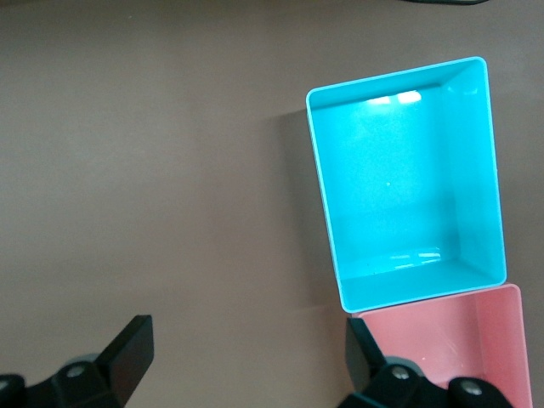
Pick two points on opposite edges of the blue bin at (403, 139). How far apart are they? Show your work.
Actual size ≈ 25.0 cm
Edge pixels: (323, 200), (495, 170)
Size in pixels = √((495 − 323)² + (200 − 170)²) = 175 px
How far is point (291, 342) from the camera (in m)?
0.59
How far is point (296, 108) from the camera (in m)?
0.54
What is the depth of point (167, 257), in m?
0.57
